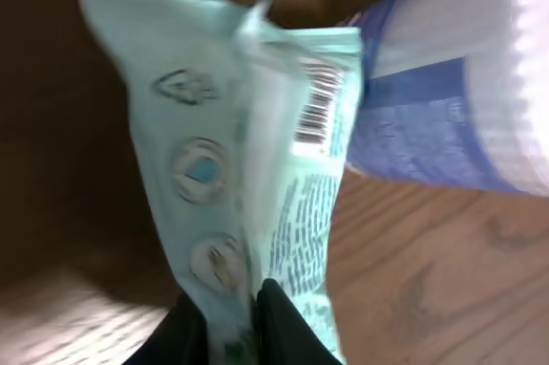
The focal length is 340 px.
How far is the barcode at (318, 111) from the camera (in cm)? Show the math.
Actual size ≈ 3.0 cm
Edges: (315, 153), (323, 62)
Size in pixels = √((323 - 315)² + (153 - 62)²) = 91 px
Depth = focal length × actual size / size in pixels = 340 × 3.0 / 91 = 11.2 cm
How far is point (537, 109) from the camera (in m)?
0.077
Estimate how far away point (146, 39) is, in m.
0.102
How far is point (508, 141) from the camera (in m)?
0.083
